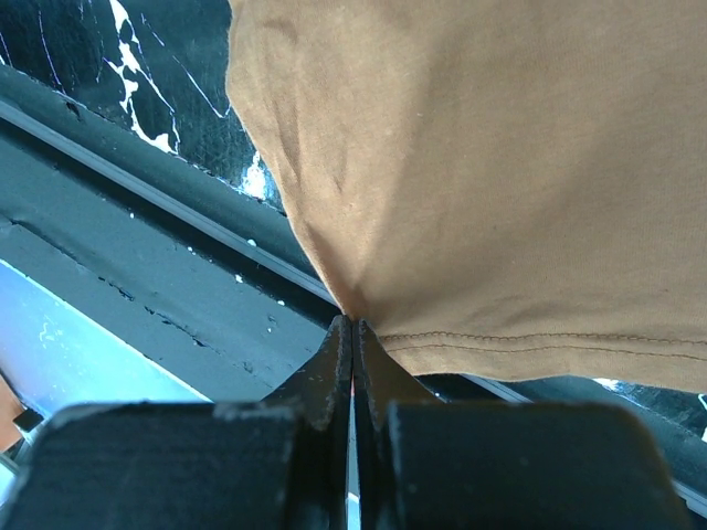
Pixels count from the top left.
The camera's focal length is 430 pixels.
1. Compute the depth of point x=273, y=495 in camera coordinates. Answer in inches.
Roughly 1.3 in.
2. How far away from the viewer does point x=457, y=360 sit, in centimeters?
Roughly 14.3 cm.
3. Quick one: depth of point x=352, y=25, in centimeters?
Roughly 10.1 cm.
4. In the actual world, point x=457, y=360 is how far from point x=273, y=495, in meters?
Roughly 0.118 m.
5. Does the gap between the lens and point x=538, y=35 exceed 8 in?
No.
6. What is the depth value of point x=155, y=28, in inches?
Roughly 5.3 in.
